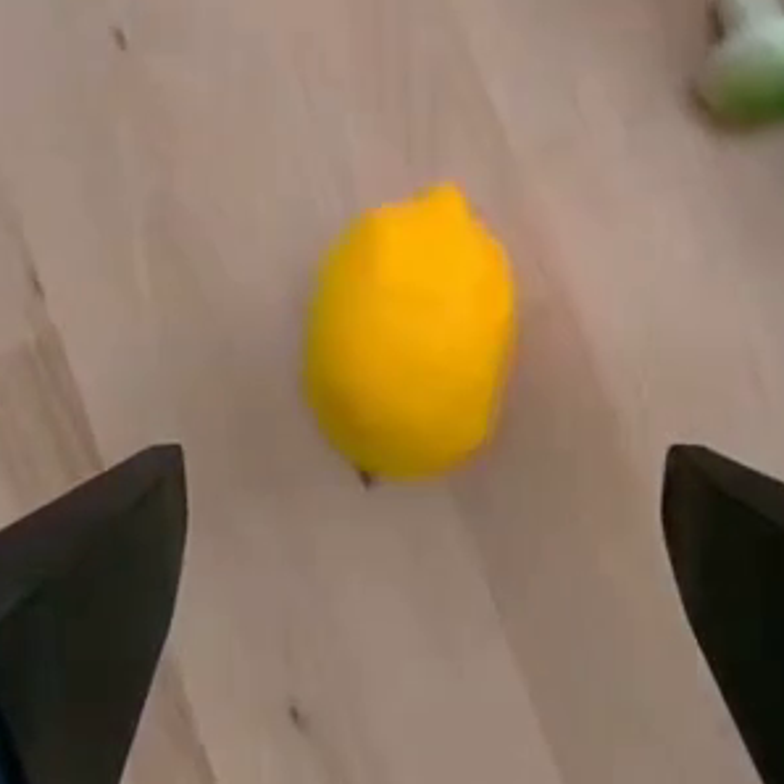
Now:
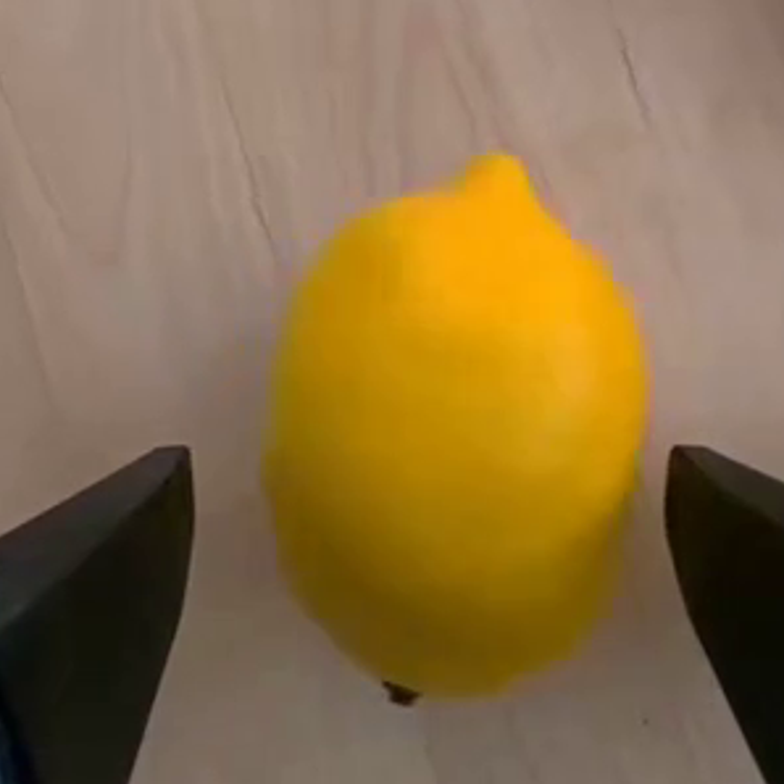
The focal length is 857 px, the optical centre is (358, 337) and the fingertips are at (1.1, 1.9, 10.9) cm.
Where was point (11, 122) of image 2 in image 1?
[171, 146]
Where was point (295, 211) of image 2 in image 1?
[360, 193]
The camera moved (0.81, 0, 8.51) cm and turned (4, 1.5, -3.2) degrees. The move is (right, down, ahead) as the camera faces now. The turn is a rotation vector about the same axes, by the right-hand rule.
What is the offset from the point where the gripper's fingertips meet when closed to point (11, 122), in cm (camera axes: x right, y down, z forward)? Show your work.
Same point in image 1: (171, 146)
Lens distortion: small
Corrected for the turn = (171, 146) rotated by (-4, -1.5, 3.2) degrees = (159, 196)
Shift in x = 159 - 11 = 148 px
Pixels from centre = 159 - 358 = -199 px
Depth = (focal length × move right - pixels from centre × move ahead) / shift = (857 × 0.81 - (-199) × 8.51) / 148 = (694.17 - (-1693.49)) / 148 = 2387.66 / 148 = 16.1 cm
Right of the camera = (x - centre x) × depth / focal length = (11 - 358) × 16.1 / 857 = -6.5 cm
Down from the camera = (y - centre y) × depth / focal length = (122 - 337) × 16.1 / 857 = -4.0 cm
Offset = (right, down, depth) - fingertips = (-6.5, -4.0, 16.1) - (1.1, 1.9, 10.9) = (-7.6, -5.9, 5.2) cm
Between the fingers? no
